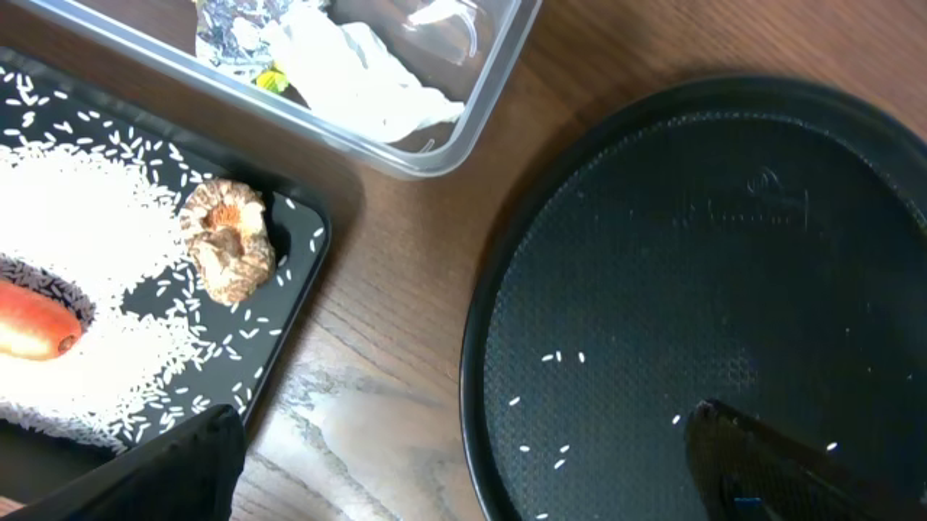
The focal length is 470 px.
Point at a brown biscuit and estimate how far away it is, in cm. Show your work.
Position in the image: (229, 238)
Edges: (212, 178), (241, 300)
Size in the image = sqrt((241 - 212)^2 + (300 - 178)^2) = 125 px
Physical size ≈ 6.6 cm
Depth = focal length * physical size / size in the image = 470 * 6.6 / 125 = 24.8 cm
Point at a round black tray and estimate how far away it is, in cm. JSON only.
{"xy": [558, 359], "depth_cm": 27.9}
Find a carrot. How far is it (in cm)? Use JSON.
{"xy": [35, 319], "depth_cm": 22.7}
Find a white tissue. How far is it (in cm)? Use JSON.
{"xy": [362, 80], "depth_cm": 24.4}
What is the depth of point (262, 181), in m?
0.259
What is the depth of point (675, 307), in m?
0.289
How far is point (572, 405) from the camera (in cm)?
28.1
